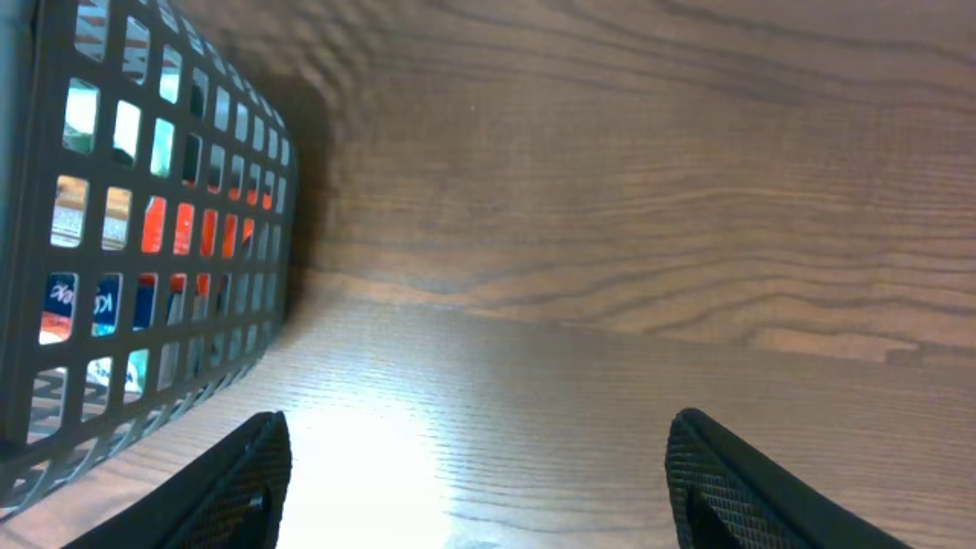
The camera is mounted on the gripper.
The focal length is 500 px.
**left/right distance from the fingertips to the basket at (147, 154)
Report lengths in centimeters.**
Around 14.7 cm left.

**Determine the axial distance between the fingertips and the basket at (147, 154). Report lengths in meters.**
I'd say 0.142 m.

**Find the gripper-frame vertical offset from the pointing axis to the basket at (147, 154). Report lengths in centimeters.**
Shift 2.9 cm up.

